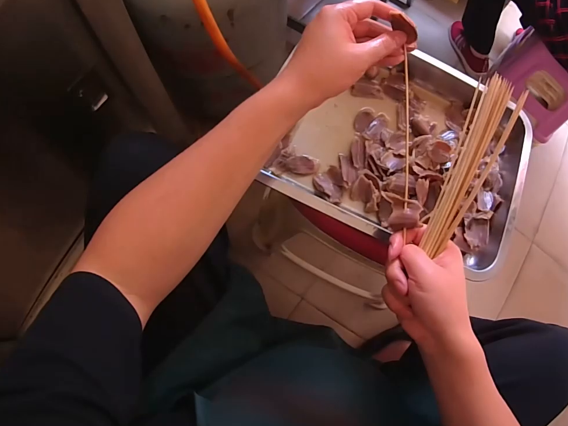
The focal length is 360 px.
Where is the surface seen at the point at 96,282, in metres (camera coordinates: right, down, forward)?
(-0.159, 0.063, 0.271)

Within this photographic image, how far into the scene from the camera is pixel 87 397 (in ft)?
0.646

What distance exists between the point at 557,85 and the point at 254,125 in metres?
0.883

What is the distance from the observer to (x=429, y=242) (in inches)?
12.79

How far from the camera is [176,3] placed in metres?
0.470

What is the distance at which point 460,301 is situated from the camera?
301mm

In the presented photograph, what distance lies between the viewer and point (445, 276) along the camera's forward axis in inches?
11.92

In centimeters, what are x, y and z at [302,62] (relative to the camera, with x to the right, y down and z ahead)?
(1.5, -13.3, 29.8)

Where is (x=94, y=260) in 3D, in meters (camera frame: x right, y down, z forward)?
(-0.170, 0.047, 0.289)

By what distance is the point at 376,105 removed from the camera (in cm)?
46.0

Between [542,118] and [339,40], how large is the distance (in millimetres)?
853

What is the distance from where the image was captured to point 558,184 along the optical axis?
96.7 cm

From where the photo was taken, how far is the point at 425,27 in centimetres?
104.2

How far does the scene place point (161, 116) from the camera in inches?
23.77
